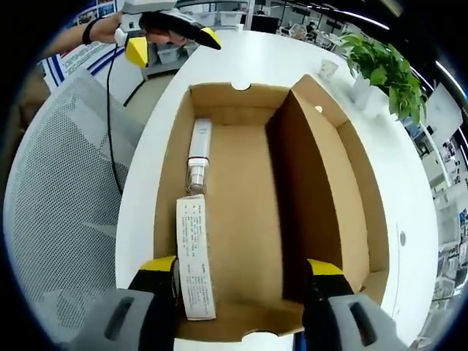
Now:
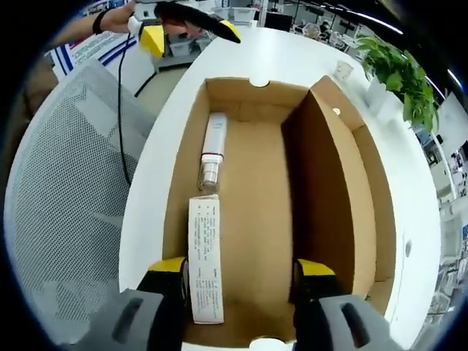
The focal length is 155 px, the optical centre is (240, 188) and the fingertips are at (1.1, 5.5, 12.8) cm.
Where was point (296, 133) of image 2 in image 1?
[279, 133]
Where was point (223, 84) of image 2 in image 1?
[206, 90]
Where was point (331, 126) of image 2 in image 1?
[312, 124]
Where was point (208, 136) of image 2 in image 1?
[194, 141]
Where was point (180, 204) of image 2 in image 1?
[168, 205]
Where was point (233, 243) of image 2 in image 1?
[221, 241]
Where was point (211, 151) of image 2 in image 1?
[197, 155]
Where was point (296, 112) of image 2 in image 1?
[278, 113]
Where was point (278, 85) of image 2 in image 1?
[259, 87]
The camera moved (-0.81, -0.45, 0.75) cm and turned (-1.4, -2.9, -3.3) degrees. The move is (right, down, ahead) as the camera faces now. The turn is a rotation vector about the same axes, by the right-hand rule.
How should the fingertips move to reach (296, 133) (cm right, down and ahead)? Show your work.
Match in image 1: (279, 133)
Lens distortion: small
With the camera's turn undone = (279, 133) rotated by (1.4, 2.9, 3.3) degrees = (291, 130)
Parallax in x = 291 - 296 = -5 px, too small to triangulate
Estimated depth ≈ 22.6 cm
Right of the camera ≈ 9.0 cm
Down from the camera ≈ -8.8 cm
Offset = (right, down, depth) - fingertips = (9.0, -8.8, 22.6) - (1.1, 5.5, 12.8) = (7.9, -14.3, 9.8) cm
If I closed now, would that point be between the fingertips? no
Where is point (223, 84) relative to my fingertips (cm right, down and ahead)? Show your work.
Match in image 1: (206, 90)
Lens distortion: too large to triangulate
Estimated depth ≈ 18.0 cm
Right of the camera ≈ -2.4 cm
Down from the camera ≈ -14.6 cm
Offset = (right, down, depth) - fingertips = (-2.4, -14.6, 18.0) - (1.1, 5.5, 12.8) = (-3.5, -20.1, 5.2) cm
If I closed now, would that point be between the fingertips? no
